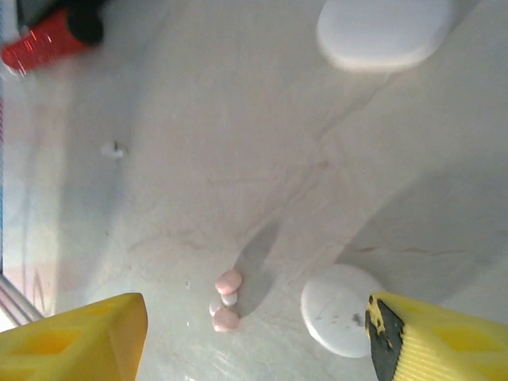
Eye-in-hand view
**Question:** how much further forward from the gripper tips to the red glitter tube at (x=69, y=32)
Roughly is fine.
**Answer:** 28 cm.

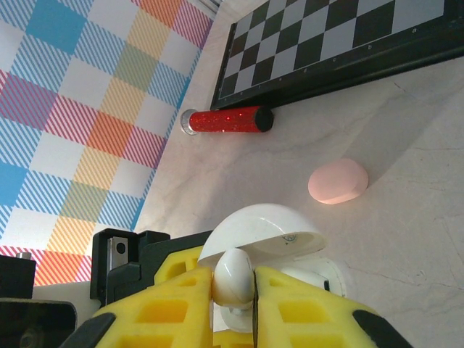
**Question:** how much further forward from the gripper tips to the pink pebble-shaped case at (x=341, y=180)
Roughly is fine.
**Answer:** 19 cm.

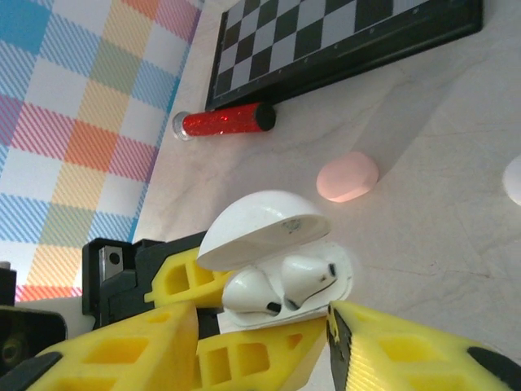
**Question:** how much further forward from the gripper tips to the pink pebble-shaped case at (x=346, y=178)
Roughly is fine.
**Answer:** 21 cm.

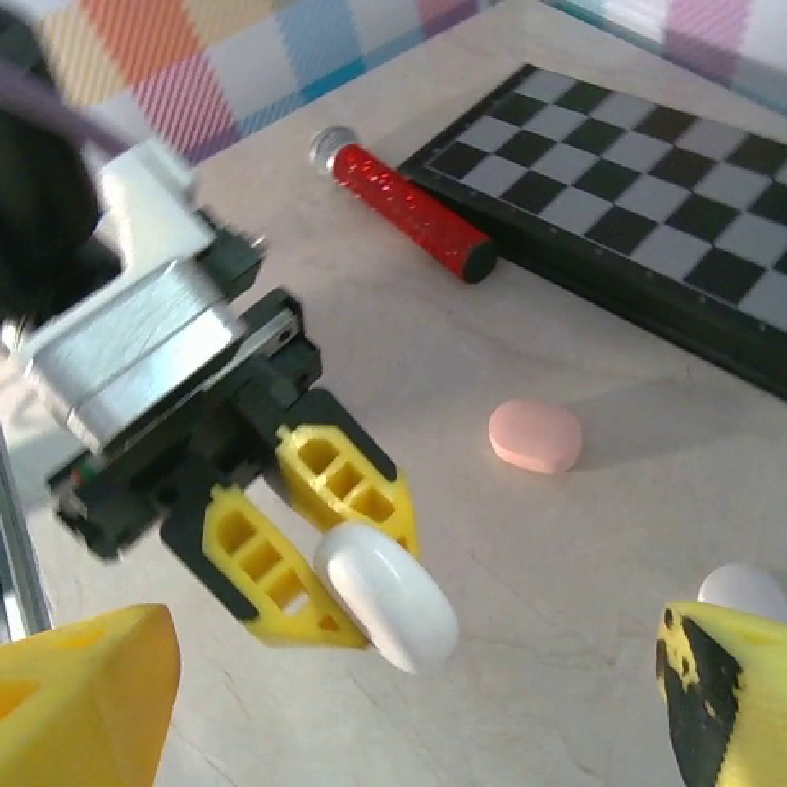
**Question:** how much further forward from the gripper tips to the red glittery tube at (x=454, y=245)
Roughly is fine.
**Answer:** 43 cm.

